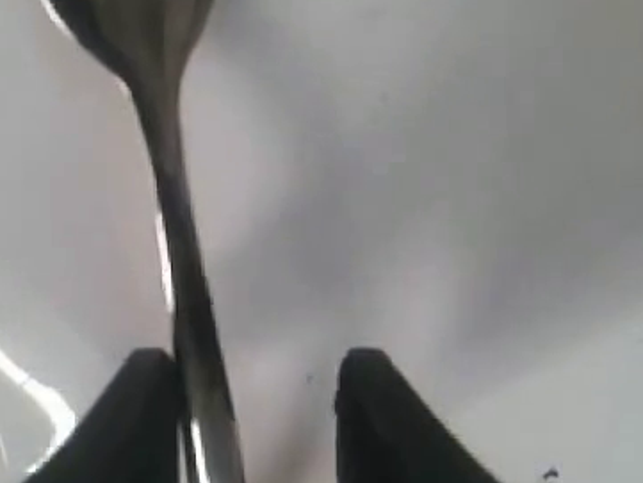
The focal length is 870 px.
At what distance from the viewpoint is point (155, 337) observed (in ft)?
0.407

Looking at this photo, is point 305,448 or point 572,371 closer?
point 305,448

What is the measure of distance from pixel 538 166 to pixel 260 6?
52mm

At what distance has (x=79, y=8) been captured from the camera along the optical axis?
0.308 feet

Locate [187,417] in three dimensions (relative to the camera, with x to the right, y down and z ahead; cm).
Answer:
(-1.8, 2.4, 12.1)

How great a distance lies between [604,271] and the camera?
15.2 centimetres

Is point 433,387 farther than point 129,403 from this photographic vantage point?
Yes

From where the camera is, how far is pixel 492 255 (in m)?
0.140

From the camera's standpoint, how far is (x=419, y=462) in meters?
0.089

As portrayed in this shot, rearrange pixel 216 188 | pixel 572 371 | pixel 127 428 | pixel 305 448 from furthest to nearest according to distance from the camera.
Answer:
pixel 572 371, pixel 305 448, pixel 216 188, pixel 127 428

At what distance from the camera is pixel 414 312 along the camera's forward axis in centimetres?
14.0

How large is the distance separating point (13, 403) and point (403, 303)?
5.9 centimetres

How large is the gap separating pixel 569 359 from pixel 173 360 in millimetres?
83

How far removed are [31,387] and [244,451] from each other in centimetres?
3.7

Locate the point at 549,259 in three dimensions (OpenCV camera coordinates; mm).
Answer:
(36, 3, 145)

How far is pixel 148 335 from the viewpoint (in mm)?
123

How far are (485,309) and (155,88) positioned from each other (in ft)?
0.231

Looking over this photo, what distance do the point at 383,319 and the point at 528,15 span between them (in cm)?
5.0

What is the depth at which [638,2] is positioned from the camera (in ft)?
0.407

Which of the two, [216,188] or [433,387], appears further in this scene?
[433,387]

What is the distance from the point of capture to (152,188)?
0.365ft

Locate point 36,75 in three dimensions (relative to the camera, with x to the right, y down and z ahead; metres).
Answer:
(-0.033, -0.019, 0.098)

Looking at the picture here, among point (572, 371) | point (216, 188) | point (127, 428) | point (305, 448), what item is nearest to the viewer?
point (127, 428)
